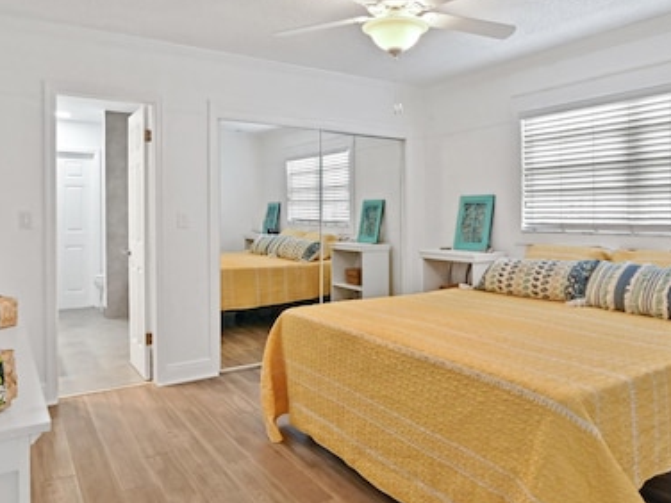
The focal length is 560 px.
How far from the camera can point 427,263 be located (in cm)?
501

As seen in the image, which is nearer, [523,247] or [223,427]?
[223,427]

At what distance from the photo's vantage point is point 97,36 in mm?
3839

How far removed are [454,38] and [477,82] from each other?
104 cm

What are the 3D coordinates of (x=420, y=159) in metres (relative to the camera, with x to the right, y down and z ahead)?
(0.82, -0.88, 5.28)

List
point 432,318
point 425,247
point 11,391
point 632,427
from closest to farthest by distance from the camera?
point 11,391
point 632,427
point 432,318
point 425,247

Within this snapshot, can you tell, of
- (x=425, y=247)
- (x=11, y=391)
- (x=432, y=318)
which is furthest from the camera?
(x=425, y=247)

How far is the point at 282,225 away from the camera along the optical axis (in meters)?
4.69

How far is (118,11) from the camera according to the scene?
11.4 ft

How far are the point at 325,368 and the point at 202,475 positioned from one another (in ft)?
2.43

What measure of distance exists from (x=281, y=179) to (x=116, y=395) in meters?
1.97

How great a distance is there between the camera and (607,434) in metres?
1.70

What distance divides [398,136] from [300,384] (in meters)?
2.86

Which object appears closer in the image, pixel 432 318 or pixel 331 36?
pixel 432 318

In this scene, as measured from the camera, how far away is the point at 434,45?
393 centimetres

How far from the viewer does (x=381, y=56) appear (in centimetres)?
421

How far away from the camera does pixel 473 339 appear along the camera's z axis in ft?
7.79

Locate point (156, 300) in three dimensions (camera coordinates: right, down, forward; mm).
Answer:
(-1235, 340, 4110)

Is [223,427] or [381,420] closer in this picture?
[381,420]

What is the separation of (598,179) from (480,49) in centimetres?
127

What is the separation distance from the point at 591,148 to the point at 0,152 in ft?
12.6

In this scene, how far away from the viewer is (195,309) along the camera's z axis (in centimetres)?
425

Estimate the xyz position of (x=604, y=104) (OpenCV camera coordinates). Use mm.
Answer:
(1859, -1018, 3678)
